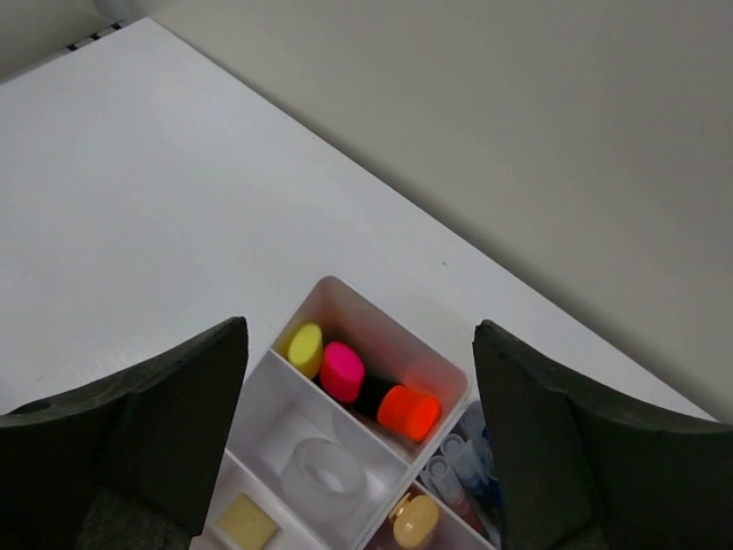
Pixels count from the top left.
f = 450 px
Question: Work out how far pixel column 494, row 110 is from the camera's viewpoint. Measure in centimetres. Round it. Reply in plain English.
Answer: It's 30 centimeters away.

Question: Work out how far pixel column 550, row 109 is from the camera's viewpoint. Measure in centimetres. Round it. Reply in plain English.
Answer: It's 28 centimeters away.

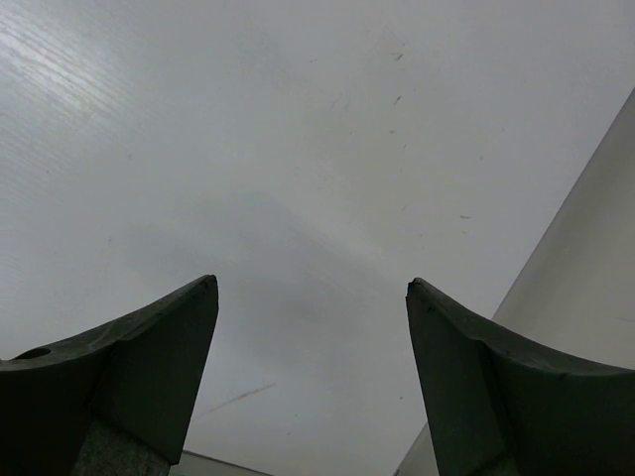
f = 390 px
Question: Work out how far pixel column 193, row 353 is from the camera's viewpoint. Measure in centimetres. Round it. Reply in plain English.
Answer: It's 12 centimeters away.

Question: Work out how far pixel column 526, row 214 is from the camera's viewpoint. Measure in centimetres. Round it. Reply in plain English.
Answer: It's 46 centimeters away.

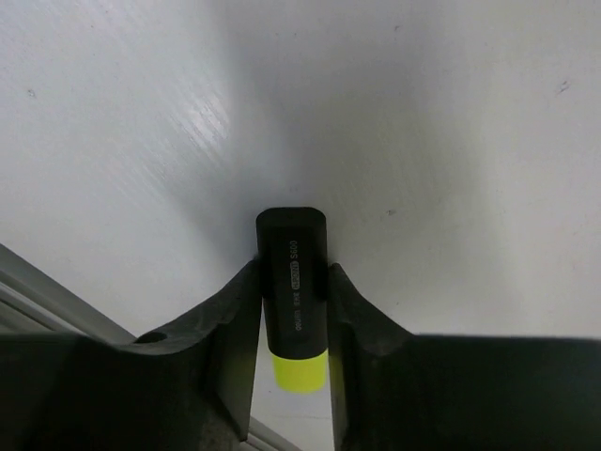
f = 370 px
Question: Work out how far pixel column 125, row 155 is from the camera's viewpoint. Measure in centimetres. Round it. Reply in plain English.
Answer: It's 12 centimeters away.

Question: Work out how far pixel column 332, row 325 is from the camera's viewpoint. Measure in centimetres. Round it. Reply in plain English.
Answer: It's 11 centimeters away.

